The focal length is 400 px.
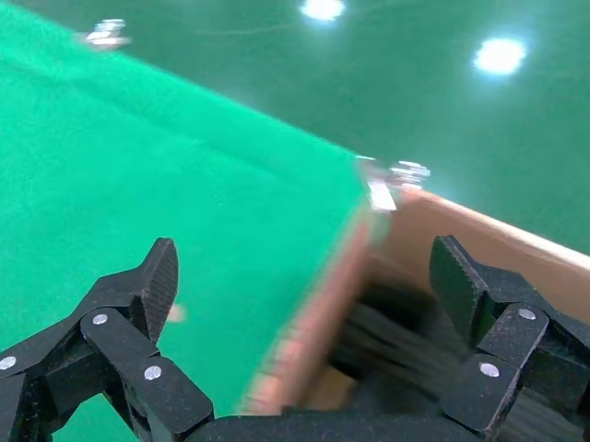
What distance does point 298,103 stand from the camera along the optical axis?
550 mm

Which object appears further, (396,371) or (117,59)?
(117,59)

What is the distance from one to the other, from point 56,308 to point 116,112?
28.8 centimetres

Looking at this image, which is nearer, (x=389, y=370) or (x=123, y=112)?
(x=389, y=370)

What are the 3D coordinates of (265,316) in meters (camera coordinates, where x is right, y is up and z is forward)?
(-0.034, -0.109, 0.456)

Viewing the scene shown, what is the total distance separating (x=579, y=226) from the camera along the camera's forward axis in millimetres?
450

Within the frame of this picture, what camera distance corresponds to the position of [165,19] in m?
0.635

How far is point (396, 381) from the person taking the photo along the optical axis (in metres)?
0.390

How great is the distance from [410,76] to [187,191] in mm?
333

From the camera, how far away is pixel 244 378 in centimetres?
43.6

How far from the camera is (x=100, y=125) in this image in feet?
1.903

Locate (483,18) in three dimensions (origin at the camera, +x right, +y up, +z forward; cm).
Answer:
(25.9, 27.9, 56.4)

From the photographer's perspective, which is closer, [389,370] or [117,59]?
[389,370]

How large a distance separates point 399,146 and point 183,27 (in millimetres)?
389

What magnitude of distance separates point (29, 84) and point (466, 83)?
2.178ft

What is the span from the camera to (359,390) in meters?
0.391

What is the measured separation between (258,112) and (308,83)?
0.081 metres

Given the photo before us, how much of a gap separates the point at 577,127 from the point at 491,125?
9.6 centimetres

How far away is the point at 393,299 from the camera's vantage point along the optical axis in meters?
0.415

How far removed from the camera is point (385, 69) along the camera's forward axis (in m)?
0.551

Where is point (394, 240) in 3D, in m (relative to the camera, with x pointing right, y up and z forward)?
(0.084, -0.017, 0.345)
